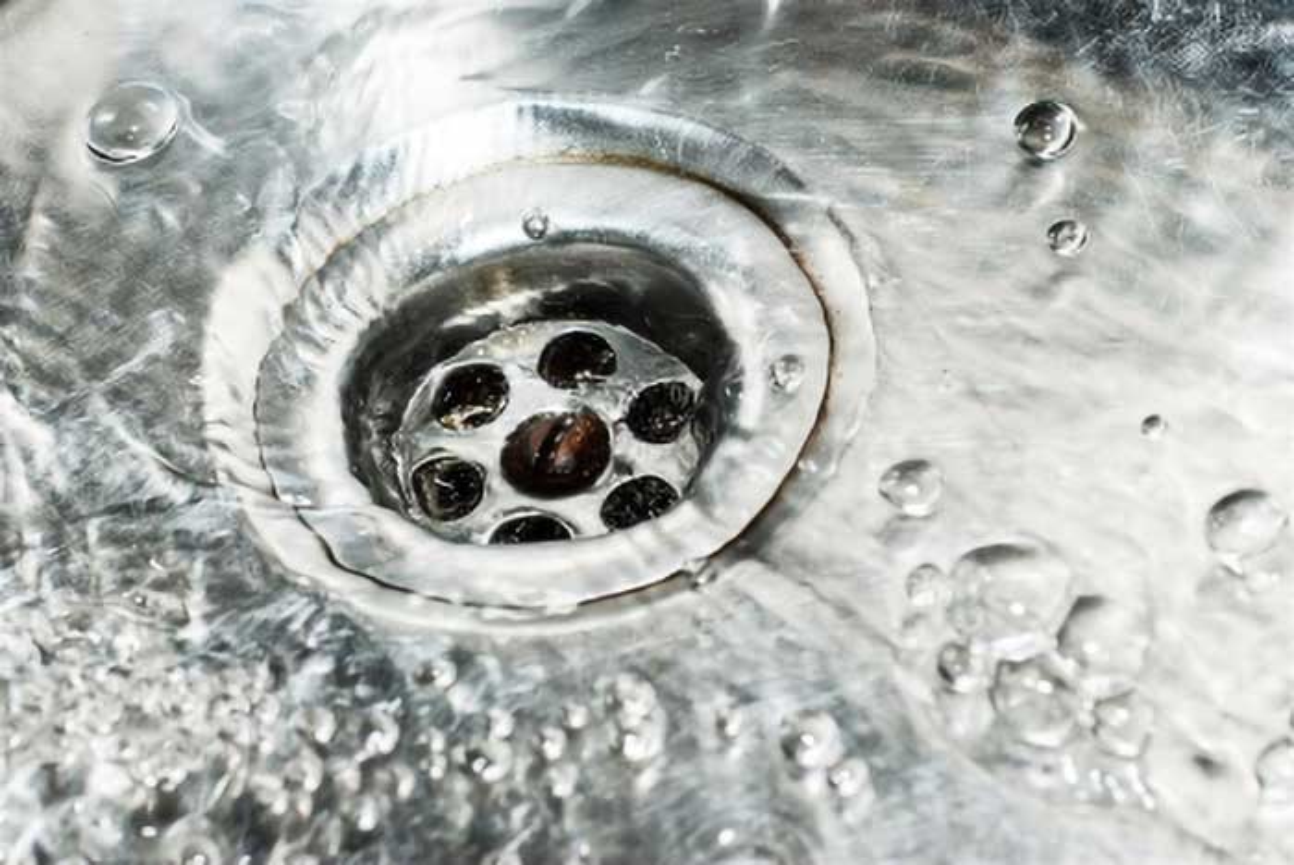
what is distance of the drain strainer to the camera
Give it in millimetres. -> 331
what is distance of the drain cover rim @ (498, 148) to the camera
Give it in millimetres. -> 340
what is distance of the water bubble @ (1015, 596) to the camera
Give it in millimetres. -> 291
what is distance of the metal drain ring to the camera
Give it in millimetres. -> 330
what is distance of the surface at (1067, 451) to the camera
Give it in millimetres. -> 302
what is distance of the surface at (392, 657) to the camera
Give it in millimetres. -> 292
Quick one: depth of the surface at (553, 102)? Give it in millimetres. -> 341
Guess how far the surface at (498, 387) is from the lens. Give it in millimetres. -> 330
